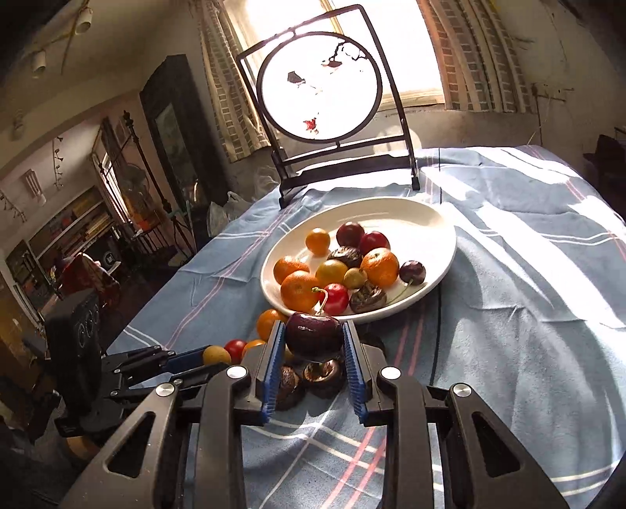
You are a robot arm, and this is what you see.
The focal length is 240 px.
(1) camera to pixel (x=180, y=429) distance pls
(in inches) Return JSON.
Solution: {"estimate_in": 2.2}
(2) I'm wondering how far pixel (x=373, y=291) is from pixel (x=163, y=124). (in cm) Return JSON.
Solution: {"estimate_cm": 201.8}
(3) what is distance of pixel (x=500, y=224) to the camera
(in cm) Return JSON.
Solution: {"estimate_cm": 27.4}
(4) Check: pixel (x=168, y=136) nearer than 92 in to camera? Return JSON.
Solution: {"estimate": true}
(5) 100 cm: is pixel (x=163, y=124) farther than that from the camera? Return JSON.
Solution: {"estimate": true}
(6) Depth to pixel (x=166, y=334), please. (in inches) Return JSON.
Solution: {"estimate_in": 13.0}
